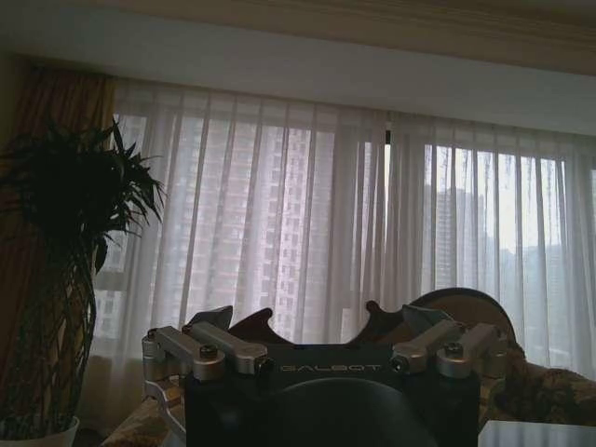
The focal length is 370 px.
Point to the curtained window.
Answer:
(317, 224)

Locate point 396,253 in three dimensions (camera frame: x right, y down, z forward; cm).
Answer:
(69.7, 18.7, 263.8)

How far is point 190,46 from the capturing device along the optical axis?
6.592ft

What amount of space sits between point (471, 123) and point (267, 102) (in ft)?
5.247

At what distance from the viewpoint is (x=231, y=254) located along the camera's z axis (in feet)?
8.204

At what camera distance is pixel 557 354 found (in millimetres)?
2640

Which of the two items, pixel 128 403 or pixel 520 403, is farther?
pixel 128 403

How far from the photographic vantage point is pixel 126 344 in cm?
237.4

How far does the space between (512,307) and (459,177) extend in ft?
3.388

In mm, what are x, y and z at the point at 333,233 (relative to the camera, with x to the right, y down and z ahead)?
(246, 39, 2603)

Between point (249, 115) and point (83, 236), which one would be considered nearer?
point (83, 236)

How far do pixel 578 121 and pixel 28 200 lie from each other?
10.789 feet

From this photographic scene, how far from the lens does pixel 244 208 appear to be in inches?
100.72

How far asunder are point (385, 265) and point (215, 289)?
46.79 inches

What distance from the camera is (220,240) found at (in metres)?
2.508

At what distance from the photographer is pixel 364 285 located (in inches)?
101.42

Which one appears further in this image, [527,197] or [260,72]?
[527,197]

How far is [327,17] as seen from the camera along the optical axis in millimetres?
1844
